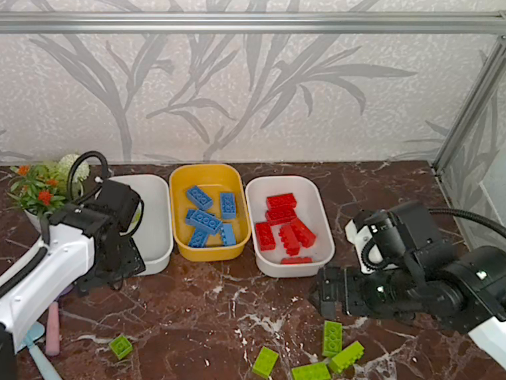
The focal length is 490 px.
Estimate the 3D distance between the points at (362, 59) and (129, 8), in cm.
50.5
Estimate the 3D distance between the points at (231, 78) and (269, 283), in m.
0.46
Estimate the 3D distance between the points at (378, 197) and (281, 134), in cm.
27.9
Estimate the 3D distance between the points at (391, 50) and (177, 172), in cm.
52.8
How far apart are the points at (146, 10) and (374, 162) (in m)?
0.69
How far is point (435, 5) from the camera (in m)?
0.96
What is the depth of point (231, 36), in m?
1.01
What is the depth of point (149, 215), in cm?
112.3
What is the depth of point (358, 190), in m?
1.19
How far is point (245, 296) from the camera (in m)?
1.00
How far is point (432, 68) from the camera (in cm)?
107.1
